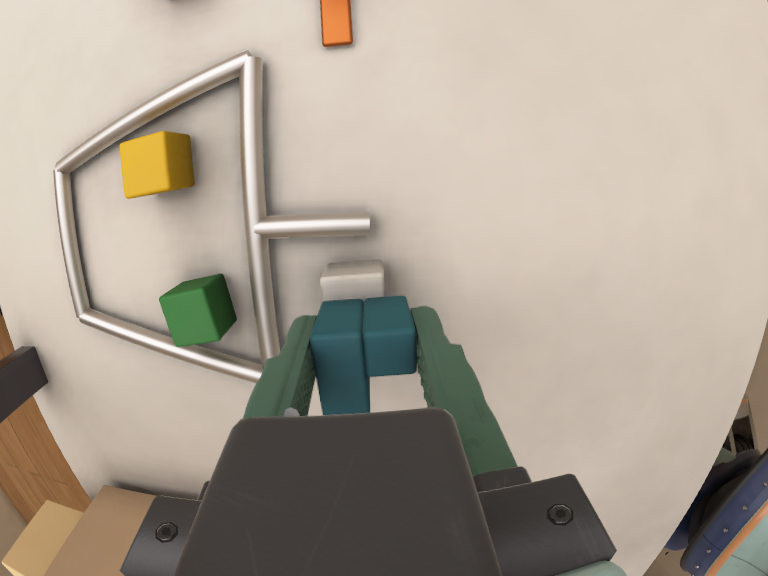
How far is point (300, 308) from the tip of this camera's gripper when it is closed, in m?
0.056

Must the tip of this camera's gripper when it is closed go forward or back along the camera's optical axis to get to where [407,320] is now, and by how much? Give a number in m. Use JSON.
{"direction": "back", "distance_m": 0.023}

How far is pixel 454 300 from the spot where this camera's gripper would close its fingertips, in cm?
6.4

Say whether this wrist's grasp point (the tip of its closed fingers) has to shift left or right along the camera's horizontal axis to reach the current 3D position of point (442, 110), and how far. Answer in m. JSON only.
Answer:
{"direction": "right", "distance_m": 0.039}

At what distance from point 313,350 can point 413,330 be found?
0.038 m

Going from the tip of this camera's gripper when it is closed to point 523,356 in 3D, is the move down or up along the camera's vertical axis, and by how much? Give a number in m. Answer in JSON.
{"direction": "down", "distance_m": 0.025}

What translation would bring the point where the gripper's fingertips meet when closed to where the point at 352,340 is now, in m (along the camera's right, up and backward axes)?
(-0.003, -0.001, 0.030)

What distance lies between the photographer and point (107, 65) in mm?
157

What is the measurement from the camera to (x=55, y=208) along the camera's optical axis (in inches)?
7.18

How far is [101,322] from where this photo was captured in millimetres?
196

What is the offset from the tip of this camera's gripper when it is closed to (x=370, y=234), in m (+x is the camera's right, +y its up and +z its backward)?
(0.001, 0.046, -0.028)

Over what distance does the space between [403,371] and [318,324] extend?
0.038 m

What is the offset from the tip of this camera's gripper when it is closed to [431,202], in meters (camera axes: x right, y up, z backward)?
(0.033, 0.063, -0.024)

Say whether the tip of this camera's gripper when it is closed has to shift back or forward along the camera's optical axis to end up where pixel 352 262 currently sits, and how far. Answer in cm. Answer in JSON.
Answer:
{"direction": "forward", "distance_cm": 2.7}

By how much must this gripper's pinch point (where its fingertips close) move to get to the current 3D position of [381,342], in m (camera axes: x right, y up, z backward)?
(0.008, -0.002, 0.030)

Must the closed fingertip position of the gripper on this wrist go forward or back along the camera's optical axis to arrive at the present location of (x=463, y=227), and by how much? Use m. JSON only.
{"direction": "forward", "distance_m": 0.028}

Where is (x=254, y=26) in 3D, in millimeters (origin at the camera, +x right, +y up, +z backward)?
(-69, 140, -159)

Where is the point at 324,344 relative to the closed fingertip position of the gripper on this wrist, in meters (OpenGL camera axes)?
(-0.014, -0.003, 0.030)

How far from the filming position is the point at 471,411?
93mm

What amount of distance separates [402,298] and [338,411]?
58mm
